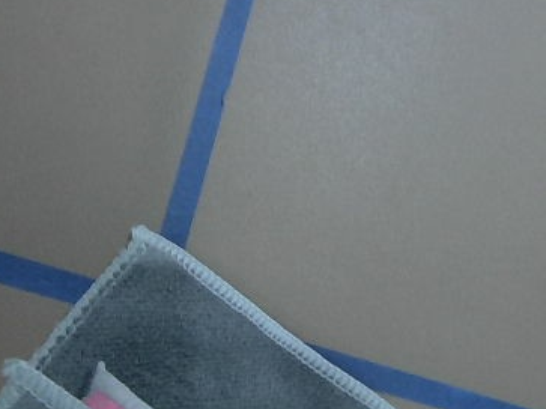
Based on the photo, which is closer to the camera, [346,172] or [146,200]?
[146,200]

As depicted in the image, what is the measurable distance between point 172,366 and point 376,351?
0.081 metres

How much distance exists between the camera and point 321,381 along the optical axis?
0.834 ft

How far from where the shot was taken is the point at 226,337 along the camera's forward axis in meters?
0.247

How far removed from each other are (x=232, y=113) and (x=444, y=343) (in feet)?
0.410

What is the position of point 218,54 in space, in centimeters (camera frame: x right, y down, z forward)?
(-2.1, -5.7, 27.2)

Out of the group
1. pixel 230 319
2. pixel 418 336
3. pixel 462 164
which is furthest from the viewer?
pixel 462 164

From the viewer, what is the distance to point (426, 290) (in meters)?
0.281

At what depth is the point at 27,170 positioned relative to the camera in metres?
0.242

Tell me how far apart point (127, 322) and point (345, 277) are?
0.086 meters

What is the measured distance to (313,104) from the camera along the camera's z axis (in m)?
0.280

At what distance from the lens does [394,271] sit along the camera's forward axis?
0.278 metres

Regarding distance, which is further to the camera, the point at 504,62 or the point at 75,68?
the point at 504,62

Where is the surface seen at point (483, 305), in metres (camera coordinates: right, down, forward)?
(0.088, 0.042, 0.288)

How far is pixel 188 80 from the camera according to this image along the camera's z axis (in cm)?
26.6

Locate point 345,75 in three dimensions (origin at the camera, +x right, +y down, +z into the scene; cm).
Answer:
(3.0, -5.3, 28.7)

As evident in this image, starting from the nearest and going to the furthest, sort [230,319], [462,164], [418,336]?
1. [230,319]
2. [418,336]
3. [462,164]

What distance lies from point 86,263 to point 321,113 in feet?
0.355

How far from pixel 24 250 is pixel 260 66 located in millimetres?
112

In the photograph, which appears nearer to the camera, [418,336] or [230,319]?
[230,319]

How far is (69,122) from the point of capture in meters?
0.249

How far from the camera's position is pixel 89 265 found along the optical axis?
243mm

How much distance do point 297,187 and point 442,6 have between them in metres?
0.109
